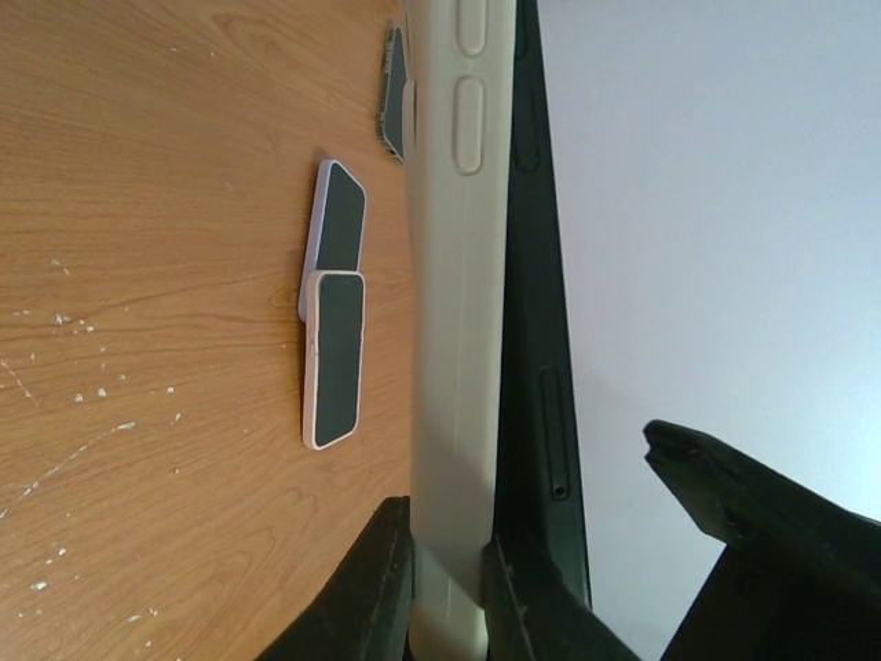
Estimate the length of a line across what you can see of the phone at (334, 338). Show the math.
Real size ≈ 15.0 cm
Edge pixels: (331, 444), (336, 272)
Apparent size = √((336 - 331)² + (444 - 272)²) = 172 px
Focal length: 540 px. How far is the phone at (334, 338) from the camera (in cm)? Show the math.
Depth = focal length × real size / apparent size = 540 × 15.0 / 172 = 47.1 cm
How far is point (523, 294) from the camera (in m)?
0.08
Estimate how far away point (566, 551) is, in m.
0.08
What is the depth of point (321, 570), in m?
0.48
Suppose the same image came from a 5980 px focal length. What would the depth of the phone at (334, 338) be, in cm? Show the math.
Depth = focal length × real size / apparent size = 5980 × 15.0 / 172 = 521.5 cm
